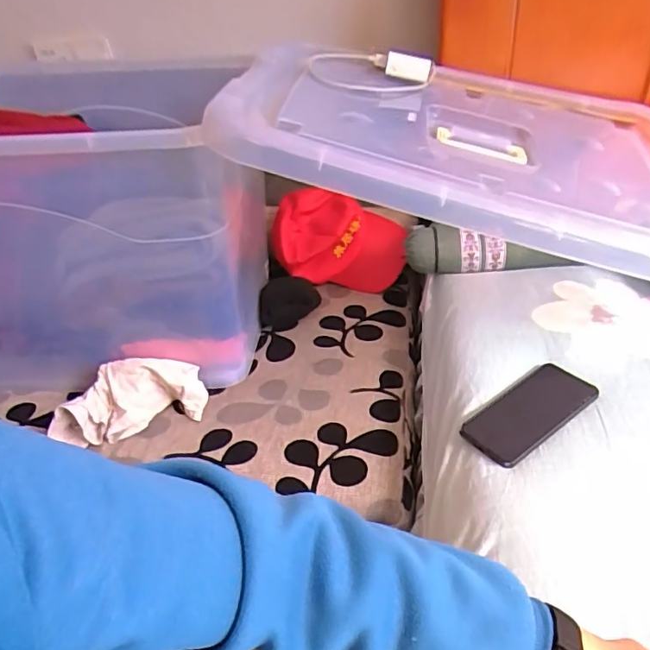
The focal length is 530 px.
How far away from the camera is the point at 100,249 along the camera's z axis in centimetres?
76.9

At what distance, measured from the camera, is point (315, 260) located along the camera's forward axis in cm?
105.0

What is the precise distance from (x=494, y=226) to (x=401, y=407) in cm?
33.8

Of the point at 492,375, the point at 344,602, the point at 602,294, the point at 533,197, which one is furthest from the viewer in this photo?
the point at 602,294

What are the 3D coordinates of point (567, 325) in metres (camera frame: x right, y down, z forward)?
(0.339, 0.002, 0.736)

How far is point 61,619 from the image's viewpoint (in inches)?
9.17

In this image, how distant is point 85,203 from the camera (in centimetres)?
85.2

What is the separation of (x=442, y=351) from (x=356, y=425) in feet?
0.601

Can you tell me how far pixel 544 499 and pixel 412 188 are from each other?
0.347 m

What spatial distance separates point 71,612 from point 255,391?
0.586 metres

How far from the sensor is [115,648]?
25.1 cm

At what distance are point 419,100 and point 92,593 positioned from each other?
31.08 inches

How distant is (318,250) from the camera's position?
1041 millimetres

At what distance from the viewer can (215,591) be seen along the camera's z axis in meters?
0.278

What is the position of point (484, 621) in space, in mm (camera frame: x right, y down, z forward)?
(102, 190, 317)

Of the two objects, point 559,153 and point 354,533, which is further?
point 559,153

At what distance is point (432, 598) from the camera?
0.320 meters

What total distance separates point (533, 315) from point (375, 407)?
26.1 cm

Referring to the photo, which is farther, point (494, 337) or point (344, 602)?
point (494, 337)

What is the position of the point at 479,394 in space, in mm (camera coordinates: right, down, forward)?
(195, 89, 661)

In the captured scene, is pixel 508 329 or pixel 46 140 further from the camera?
pixel 508 329

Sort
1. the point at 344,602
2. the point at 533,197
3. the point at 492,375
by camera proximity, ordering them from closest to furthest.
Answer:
1. the point at 344,602
2. the point at 533,197
3. the point at 492,375

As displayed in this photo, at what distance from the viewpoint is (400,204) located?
566 mm
